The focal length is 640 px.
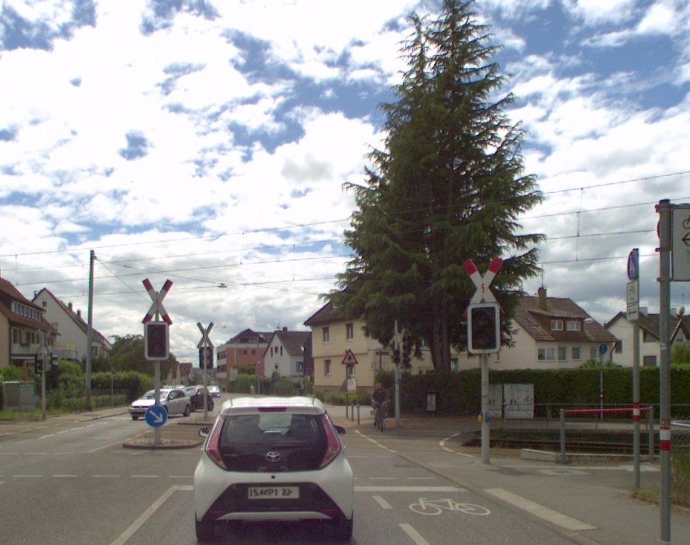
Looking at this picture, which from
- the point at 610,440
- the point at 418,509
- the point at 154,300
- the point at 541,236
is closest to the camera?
the point at 418,509

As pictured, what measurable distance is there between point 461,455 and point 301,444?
35.1 feet

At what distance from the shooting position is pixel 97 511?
7.18 metres

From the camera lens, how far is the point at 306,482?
19.5ft

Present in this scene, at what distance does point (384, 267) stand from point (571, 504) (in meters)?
18.1

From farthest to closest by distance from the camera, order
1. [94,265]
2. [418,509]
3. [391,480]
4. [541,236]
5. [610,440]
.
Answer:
1. [94,265]
2. [541,236]
3. [610,440]
4. [391,480]
5. [418,509]

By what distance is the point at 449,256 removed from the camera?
2717 cm

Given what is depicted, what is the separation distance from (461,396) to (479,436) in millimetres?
4702

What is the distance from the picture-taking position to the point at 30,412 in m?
30.9

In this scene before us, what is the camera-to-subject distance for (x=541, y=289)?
65196 millimetres

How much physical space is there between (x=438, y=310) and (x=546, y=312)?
3632 cm

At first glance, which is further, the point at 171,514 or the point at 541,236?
the point at 541,236

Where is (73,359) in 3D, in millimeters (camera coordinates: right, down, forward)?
(-28809, 8881, 64260)

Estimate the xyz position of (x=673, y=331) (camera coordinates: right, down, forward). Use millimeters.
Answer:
(32615, 6314, 69632)

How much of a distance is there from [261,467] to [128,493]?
4.01 m

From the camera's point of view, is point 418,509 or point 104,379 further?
point 104,379

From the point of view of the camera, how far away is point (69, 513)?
7.20m

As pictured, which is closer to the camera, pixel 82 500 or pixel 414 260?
pixel 82 500

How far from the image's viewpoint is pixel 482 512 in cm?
786

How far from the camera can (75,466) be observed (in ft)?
38.8

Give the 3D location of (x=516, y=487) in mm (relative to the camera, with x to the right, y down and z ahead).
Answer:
(2529, 3186, 9640)

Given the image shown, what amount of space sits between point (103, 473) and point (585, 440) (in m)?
16.8

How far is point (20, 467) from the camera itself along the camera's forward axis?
11590mm
